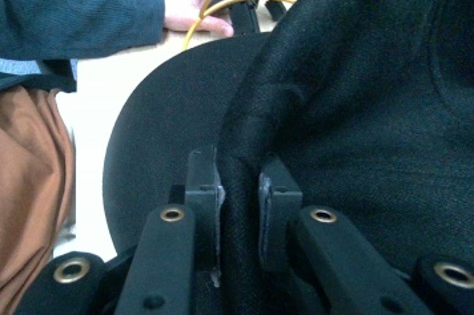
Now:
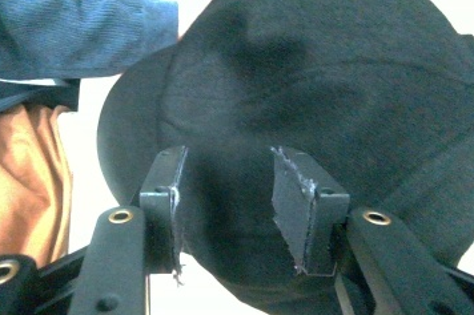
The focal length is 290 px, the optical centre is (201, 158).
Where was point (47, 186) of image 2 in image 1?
[50, 154]
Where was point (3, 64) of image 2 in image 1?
[7, 43]
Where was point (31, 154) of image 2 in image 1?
[34, 127]
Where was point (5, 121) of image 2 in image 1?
[7, 98]
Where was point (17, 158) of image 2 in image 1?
[21, 130]
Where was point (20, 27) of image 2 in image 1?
[27, 8]
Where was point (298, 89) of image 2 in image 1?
moved
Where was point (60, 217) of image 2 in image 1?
[64, 181]
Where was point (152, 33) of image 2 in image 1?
[142, 16]
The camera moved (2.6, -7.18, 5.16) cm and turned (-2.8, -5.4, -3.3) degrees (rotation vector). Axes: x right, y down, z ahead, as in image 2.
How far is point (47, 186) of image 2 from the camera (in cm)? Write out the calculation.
Same point in image 1: (50, 154)
Lens distortion: small
Without the rotation = (50, 154) rotated by (2.8, 5.4, 3.3) degrees = (84, 133)
Disparity in y = 133 − 186 = -53 px
Pixels from centre = 133 − 158 = -25 px
Depth = (focal length × move down − pixels from centre × move ahead) / disparity = (290 × (-7.18) − (-25) × 5.16) / (-53) = (-2082.2 − (-129)) / (-53) = -1953.2 / (-53) = 36.9 cm
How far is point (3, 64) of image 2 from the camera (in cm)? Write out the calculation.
Same point in image 1: (7, 43)
Lens distortion: small
Without the rotation = (7, 43) rotated by (2.8, 5.4, 3.3) degrees = (48, 23)
Disparity in x = 48 − 3 = 45 px
Pixels from centre = 48 − 201 = -153 px
Depth = (focal length × move right − pixels from centre × move ahead) / disparity = (290 × 2.6 − (-153) × 5.16) / 45 = (754 − (-789.48)) / 45 = 1543.48 / 45 = 34.3 cm
